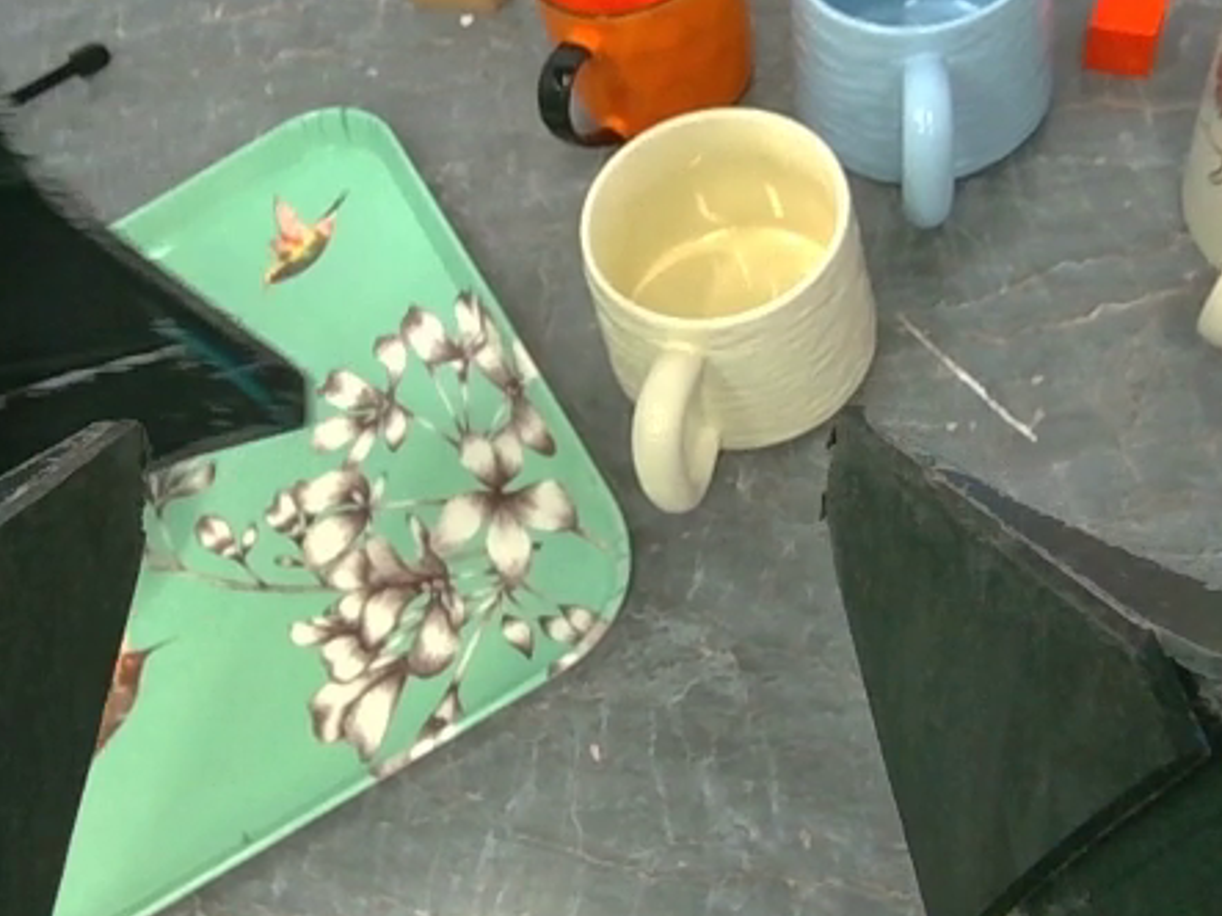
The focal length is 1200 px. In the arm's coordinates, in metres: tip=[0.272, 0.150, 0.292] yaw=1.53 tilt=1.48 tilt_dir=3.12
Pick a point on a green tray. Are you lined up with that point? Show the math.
Green tray: pixel (384, 580)
Where the gripper would land if it went straight down: (756, 843)
Offset right in the picture: about -0.127 m
Offset up in the picture: about 0.100 m
Picture right, in the arm's axes = (cos(yaw), sin(yaw)) = (cos(1.53), sin(1.53)) = (0.041, 0.999)
Picture up, in the arm's axes = (-sin(yaw), cos(yaw)) = (-0.999, 0.041)
Move = offset right * picture right + offset up * picture up = -0.127 * (0.041, 0.999) + 0.100 * (-0.999, 0.041) = (-0.105, -0.123) m
Target = tip + move = (0.272, 0.150) + (-0.105, -0.123) = (0.167, 0.027) m
Length of the move = sqrt((-0.105)^2 + (-0.123)^2) = 0.162 m
Lined up (within 0.02 m)? 0.162 >= 0.02, so no
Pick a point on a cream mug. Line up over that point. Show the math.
Cream mug: pixel (724, 271)
Where the gripper would land if it went straight down: (756, 843)
Offset right in the picture: about 0.014 m (as if seen from straight overhead; perspective puts the point's pixel left of the landing spot)
Offset up in the picture: about 0.210 m
Picture right, in the arm's axes = (cos(yaw), sin(yaw)) = (cos(1.53), sin(1.53)) = (0.041, 0.999)
Picture up, in the arm's axes = (-sin(yaw), cos(yaw)) = (-0.999, 0.041)
Move = offset right * picture right + offset up * picture up = 0.014 * (0.041, 0.999) + 0.210 * (-0.999, 0.041) = (-0.209, 0.023) m
Target = tip + move = (0.272, 0.150) + (-0.209, 0.023) = (0.063, 0.173) m
Length of the move = sqrt((-0.209)^2 + 0.023^2) = 0.210 m
Lined up before the move (within 0.02 m)? 0.210 >= 0.02, so no
